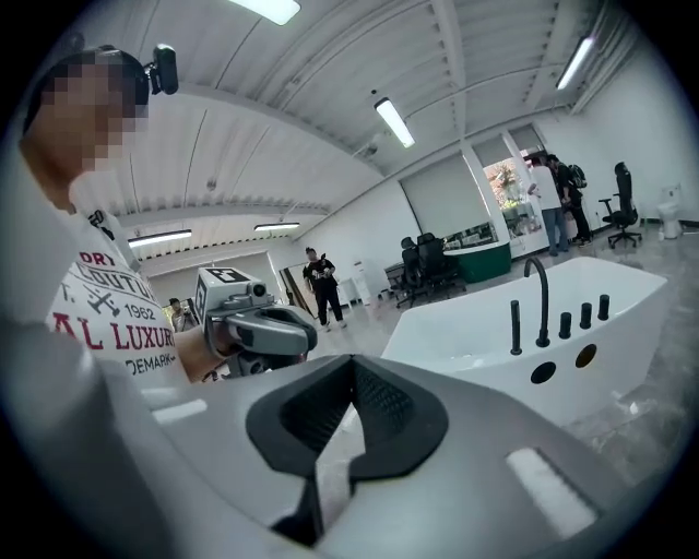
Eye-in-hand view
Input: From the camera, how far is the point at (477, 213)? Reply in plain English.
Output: The point at (477, 213) appears at a camera distance of 2830 millimetres.
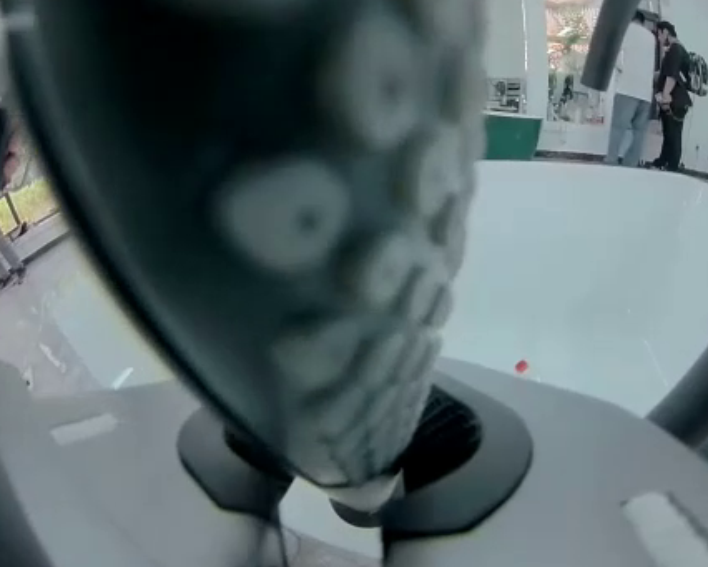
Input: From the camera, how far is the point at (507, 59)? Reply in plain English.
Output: The point at (507, 59) appears at a camera distance of 1800 millimetres.
